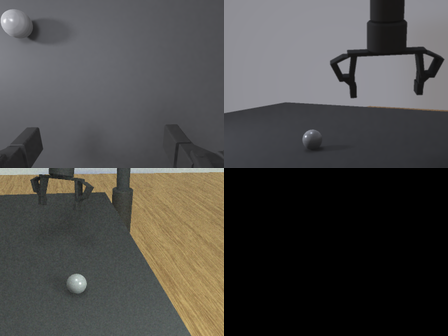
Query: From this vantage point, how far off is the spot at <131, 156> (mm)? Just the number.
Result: 218
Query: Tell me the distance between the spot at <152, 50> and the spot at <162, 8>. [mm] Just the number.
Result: 66
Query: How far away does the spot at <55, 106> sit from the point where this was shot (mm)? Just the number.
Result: 227
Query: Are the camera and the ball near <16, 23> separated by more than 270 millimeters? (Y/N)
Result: N
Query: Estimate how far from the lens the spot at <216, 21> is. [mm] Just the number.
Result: 212
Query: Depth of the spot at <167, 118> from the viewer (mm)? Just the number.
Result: 215
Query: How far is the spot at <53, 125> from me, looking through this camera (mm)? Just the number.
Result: 227
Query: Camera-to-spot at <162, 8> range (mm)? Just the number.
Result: 218
